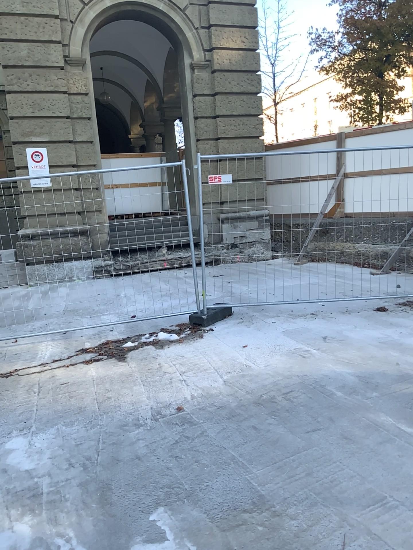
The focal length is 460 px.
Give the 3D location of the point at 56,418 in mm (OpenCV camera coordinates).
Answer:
(-1110, 1114, 3385)

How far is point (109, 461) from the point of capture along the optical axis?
275cm

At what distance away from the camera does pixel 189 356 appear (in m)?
4.47

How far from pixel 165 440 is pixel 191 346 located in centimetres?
189

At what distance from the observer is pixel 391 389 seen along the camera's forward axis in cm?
329

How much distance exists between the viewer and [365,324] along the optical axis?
4922 millimetres

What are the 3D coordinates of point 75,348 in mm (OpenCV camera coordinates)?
(-1419, 862, 4969)

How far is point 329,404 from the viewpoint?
317 centimetres

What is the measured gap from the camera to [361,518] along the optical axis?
2061 millimetres

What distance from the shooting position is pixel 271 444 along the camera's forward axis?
9.05ft

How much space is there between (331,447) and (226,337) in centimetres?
240

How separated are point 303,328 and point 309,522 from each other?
2997 mm

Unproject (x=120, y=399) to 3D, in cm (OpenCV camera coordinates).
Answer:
(-67, 104, 362)

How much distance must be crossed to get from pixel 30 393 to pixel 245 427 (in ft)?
6.51

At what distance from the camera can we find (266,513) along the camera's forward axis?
7.13ft

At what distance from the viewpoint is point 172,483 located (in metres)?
2.48

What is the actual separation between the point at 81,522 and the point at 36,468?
2.14 feet
